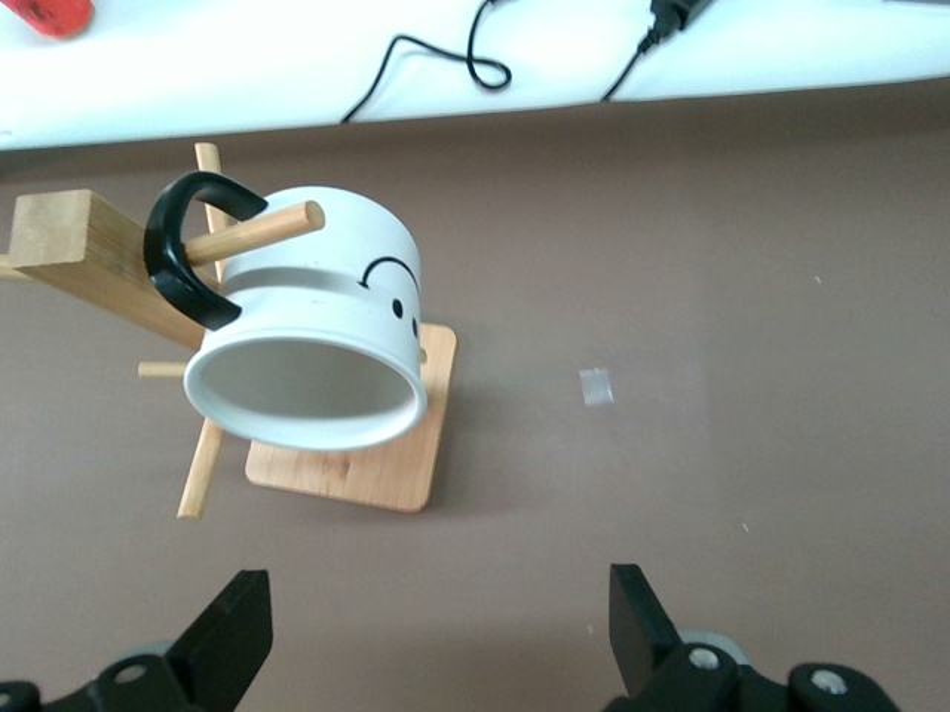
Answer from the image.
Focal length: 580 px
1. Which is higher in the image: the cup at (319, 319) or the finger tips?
The cup at (319, 319).
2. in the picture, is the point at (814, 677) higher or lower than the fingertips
Lower.
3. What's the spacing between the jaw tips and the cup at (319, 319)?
Roughly 100 millimeters.
